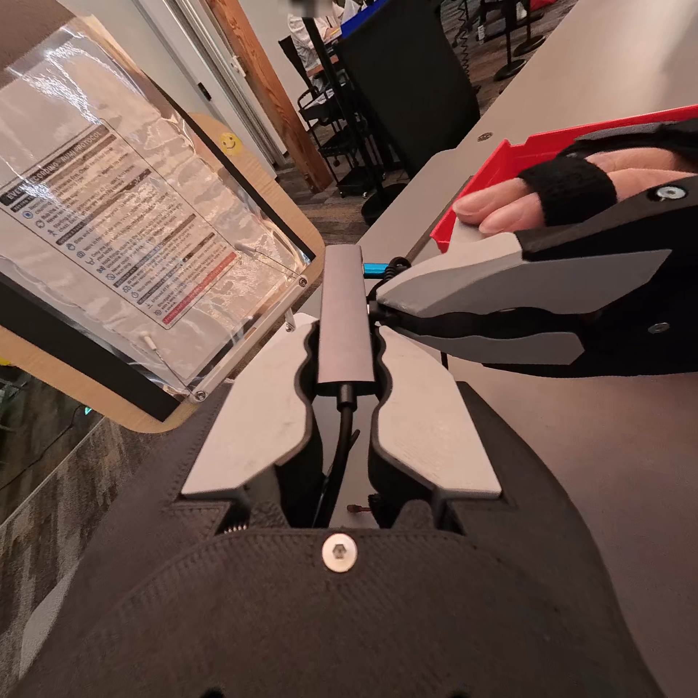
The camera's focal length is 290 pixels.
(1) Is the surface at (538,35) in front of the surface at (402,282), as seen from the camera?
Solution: nope
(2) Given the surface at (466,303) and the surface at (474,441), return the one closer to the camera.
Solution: surface at (474,441)
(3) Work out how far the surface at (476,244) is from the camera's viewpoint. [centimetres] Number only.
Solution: 10.7
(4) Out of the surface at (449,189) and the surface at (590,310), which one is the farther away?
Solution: surface at (449,189)
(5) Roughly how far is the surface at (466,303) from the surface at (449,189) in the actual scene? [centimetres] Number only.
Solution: 62.3
